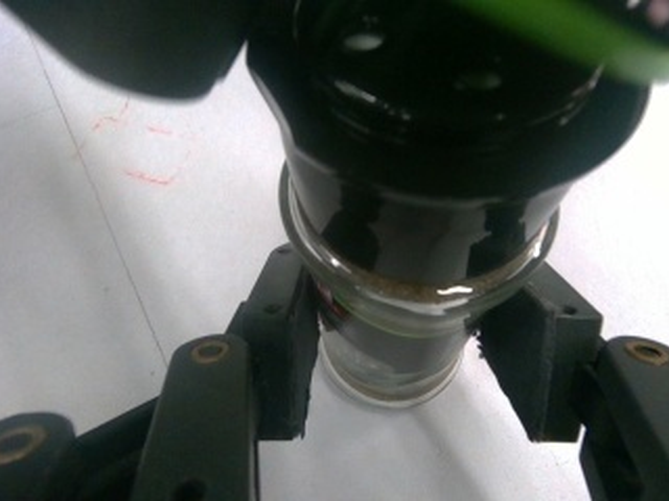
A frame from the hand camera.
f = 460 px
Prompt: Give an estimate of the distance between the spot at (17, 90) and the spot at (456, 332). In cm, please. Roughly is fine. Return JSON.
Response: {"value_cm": 21}

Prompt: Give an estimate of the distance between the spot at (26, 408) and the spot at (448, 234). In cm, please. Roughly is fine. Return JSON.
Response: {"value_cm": 14}

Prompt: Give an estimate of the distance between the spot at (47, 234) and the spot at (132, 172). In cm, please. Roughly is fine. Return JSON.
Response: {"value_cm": 4}

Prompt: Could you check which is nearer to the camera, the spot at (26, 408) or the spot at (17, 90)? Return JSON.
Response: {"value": "spot at (26, 408)"}

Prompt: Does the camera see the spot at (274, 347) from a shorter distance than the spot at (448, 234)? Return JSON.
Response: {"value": false}

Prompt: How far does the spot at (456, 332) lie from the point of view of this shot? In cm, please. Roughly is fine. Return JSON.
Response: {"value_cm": 8}

